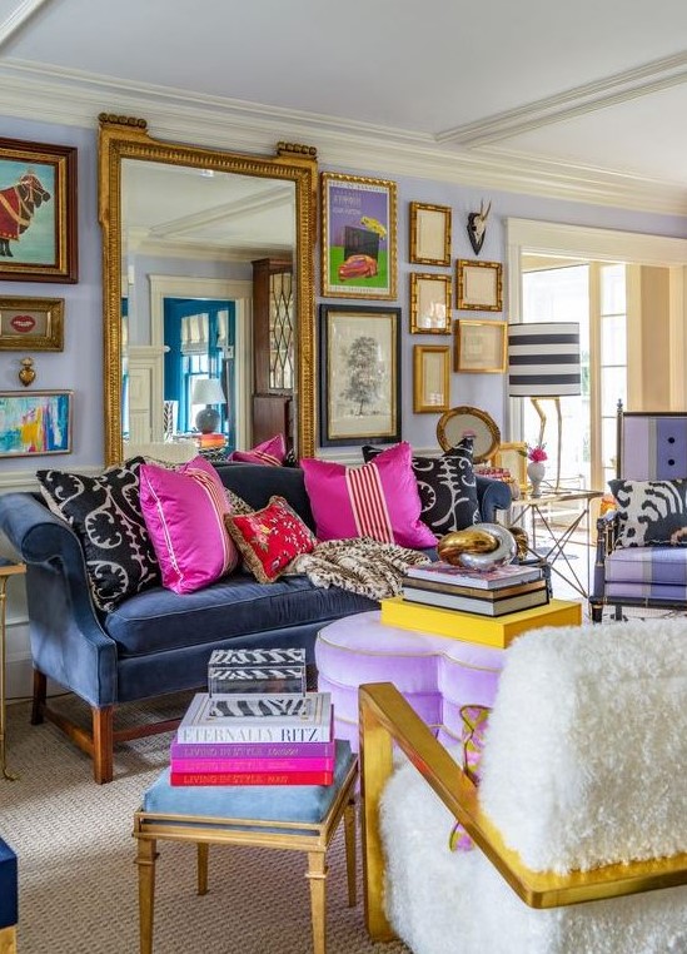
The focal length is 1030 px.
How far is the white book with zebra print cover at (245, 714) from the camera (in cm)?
199.8
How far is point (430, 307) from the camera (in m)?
5.438
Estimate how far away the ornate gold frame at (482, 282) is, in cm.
568.4
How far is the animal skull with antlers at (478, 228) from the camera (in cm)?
561.3
